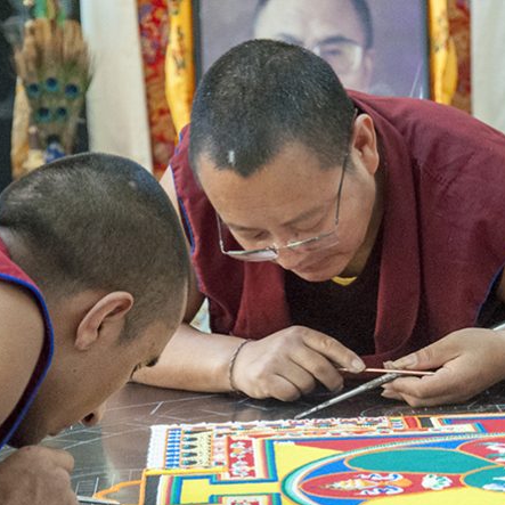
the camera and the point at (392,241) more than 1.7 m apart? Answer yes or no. yes
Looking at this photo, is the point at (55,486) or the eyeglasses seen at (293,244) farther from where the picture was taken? It would be the eyeglasses seen at (293,244).
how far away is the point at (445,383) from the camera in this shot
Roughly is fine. It's 2.1 m away.
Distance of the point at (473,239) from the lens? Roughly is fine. I'd estimate 2.3 m.
